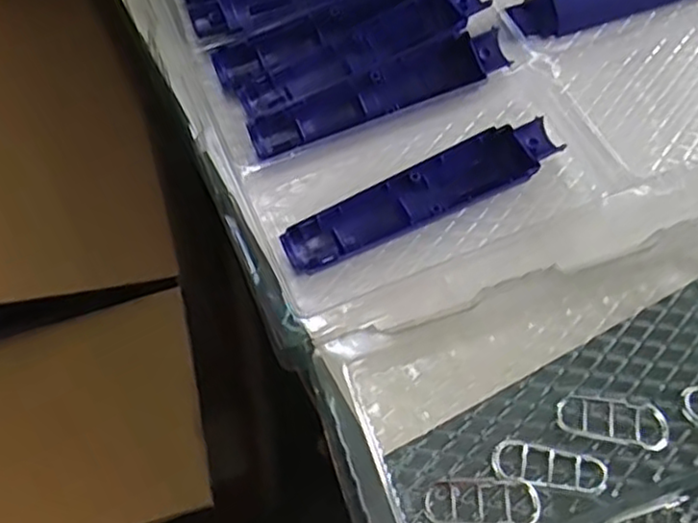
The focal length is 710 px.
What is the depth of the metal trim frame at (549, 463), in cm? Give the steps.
Opposite edges: (491, 454), (608, 480)
Physical size ≈ 5.7 cm
Size in the image = √((608 − 491)² + (480 − 454)²) = 120 px
Distance = focal length × physical size ÷ size in the image = 710 × 5.7 ÷ 120 = 33.7 cm
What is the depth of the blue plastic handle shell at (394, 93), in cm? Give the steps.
Opposite edges: (251, 138), (498, 46)
Physical size ≈ 16.3 cm
Size in the image = √((498 − 251)² + (138 − 46)²) = 264 px
Distance = focal length × physical size ÷ size in the image = 710 × 16.3 ÷ 264 = 43.8 cm
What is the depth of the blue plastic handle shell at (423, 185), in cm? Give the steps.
Opposite edges: (284, 251), (547, 136)
Physical size ≈ 16.6 cm
Size in the image = √((547 − 284)² + (251 − 136)²) = 287 px
Distance = focal length × physical size ÷ size in the image = 710 × 16.6 ÷ 287 = 41.1 cm
